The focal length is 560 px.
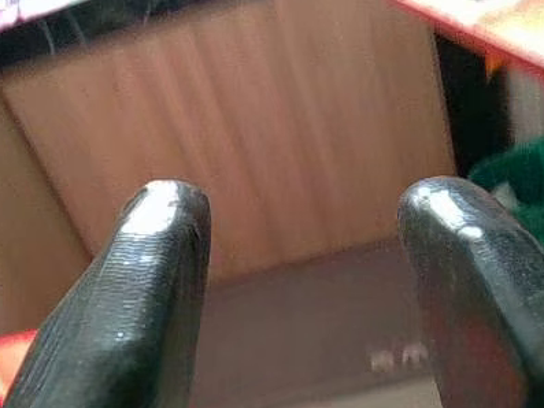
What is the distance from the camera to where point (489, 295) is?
67mm

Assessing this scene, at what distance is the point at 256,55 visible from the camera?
1166mm

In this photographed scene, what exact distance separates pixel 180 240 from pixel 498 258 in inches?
1.64

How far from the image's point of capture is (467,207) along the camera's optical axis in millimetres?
85

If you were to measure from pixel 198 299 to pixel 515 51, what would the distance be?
0.392 meters

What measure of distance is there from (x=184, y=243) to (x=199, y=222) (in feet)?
0.041

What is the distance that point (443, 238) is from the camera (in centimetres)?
8.2

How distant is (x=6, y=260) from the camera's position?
3.676 ft

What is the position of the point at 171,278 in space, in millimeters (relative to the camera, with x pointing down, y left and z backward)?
(9, 12, -67)

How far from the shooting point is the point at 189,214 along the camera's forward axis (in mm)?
85

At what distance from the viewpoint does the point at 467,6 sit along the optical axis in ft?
1.816

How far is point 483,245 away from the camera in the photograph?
7.4 centimetres

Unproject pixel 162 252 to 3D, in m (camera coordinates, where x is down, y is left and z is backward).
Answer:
(0.006, 0.014, -0.071)

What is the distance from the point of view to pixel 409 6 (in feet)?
2.159

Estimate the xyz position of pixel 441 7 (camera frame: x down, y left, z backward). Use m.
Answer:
(-0.211, -0.182, -0.580)
